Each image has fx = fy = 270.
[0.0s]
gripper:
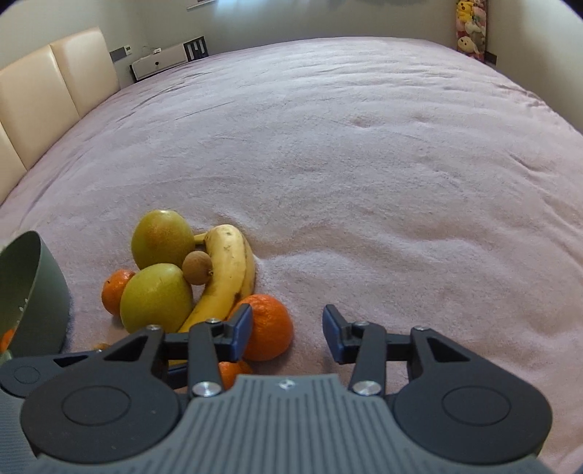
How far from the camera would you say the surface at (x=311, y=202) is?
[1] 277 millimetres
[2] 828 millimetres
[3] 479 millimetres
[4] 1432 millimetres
1
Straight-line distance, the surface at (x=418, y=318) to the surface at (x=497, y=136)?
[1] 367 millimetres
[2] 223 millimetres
1
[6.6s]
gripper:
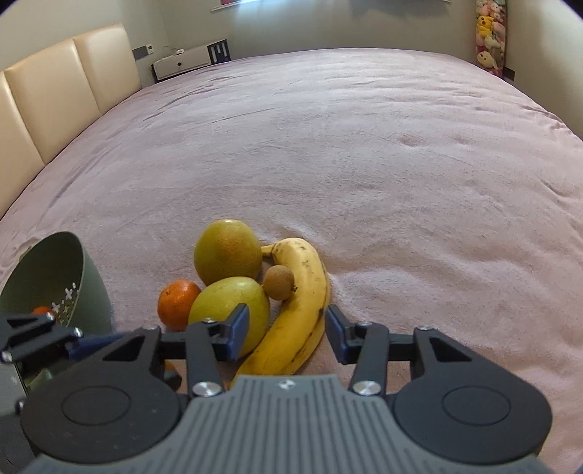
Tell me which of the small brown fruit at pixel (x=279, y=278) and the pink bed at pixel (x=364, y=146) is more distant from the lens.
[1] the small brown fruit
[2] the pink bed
2
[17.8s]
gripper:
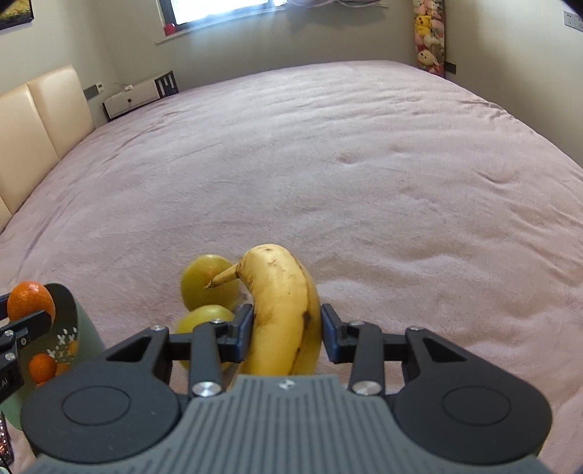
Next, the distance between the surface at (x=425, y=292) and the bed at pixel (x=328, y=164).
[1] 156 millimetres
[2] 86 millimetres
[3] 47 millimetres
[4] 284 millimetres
4
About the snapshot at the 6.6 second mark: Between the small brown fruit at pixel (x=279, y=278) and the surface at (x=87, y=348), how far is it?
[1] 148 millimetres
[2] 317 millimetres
1
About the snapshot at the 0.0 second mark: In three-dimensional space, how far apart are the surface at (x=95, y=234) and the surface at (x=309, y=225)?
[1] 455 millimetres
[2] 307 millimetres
2
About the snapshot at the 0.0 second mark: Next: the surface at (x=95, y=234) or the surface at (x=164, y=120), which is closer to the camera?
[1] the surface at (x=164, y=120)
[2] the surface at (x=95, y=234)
2
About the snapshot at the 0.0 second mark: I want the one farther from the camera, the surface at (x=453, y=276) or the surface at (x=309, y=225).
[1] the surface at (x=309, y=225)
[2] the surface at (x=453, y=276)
1
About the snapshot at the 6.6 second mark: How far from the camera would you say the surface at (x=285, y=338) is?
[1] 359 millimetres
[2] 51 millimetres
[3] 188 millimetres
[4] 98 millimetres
3
